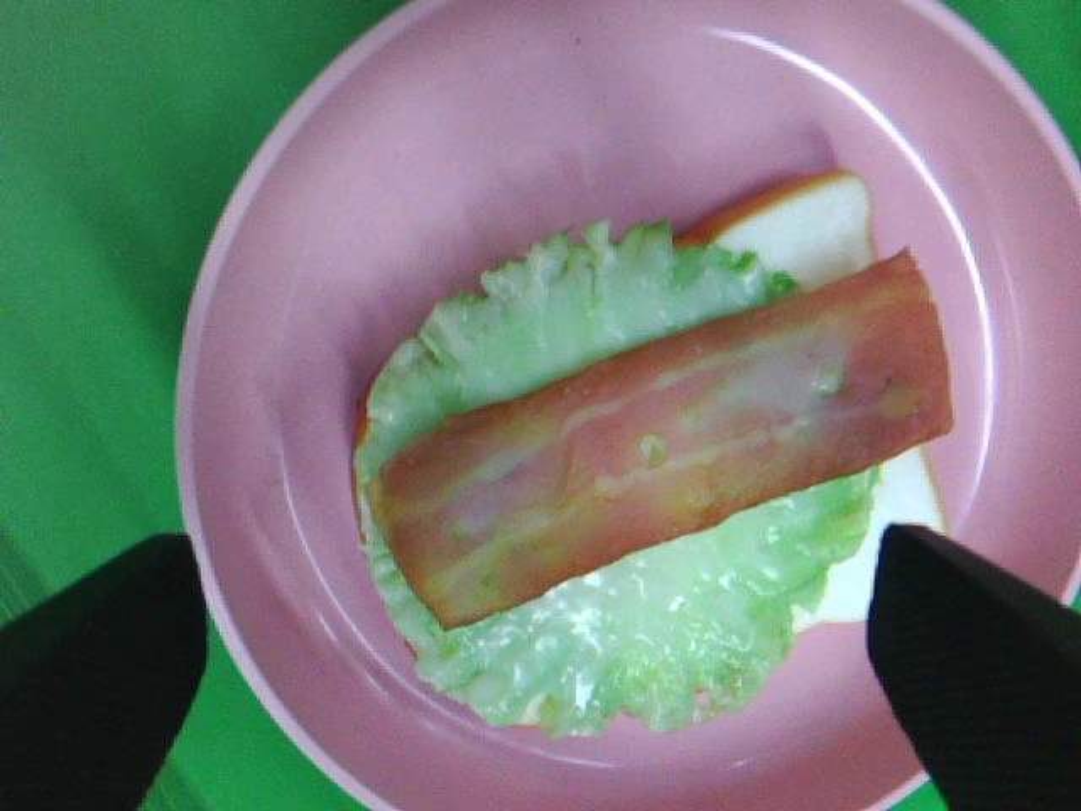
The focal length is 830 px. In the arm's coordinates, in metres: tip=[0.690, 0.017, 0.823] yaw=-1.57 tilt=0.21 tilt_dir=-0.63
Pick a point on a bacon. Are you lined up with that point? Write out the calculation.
Bacon: at (745, 409)
Going straight down, the gripper lands at: (502, 476)
Offset right in the picture ≈ 0.049 m
Offset up in the picture ≈ 0.013 m
Picture right, in the arm's axes = (cos(yaw), sin(yaw)) = (cos(-1.57), sin(-1.57)) = (0.001, -1.000)
Picture up, in the arm's axes = (-sin(yaw), cos(yaw)) = (1.000, 0.001)
Move = offset right × picture right + offset up × picture up = 0.049 × (0.001, -1.000) + 0.013 × (1.000, 0.001) = (0.013, -0.049) m
Goal = tip + move = (0.690, 0.017) + (0.013, -0.049) = (0.703, -0.032) m
Length of the move = √(0.013² + (-0.049)²) = 0.051 m
Lined up (within 0.02 m)? 0.051 ≥ 0.02, so no
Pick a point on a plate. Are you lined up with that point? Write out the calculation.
Plate: at (478, 127)
Going straight down, the gripper lands at: (502, 476)
Offset right in the picture ≈ -0.003 m
Offset up in the picture ≈ 0.070 m
Picture right, in the arm's axes = (cos(yaw), sin(yaw)) = (cos(-1.57), sin(-1.57)) = (0.001, -1.000)
Picture up, in the arm's axes = (-sin(yaw), cos(yaw)) = (1.000, 0.001)
Move = offset right × picture right + offset up × picture up = -0.003 × (0.001, -1.000) + 0.070 × (1.000, 0.001) = (0.070, 0.003) m
Goal = tip + move = (0.690, 0.017) + (0.070, 0.003) = (0.760, 0.020) m
Length of the move = √(0.070² + 0.003²) = 0.070 m
Lined up (within 0.02 m)? 0.070 ≥ 0.02, so no
